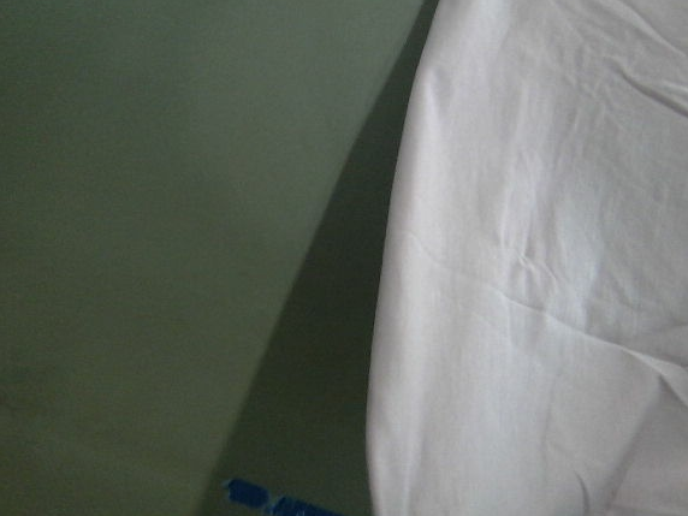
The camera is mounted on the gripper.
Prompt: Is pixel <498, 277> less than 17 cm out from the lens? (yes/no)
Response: no

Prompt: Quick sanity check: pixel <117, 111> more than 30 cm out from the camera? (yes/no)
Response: no

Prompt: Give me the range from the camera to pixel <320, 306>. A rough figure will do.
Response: 26 cm

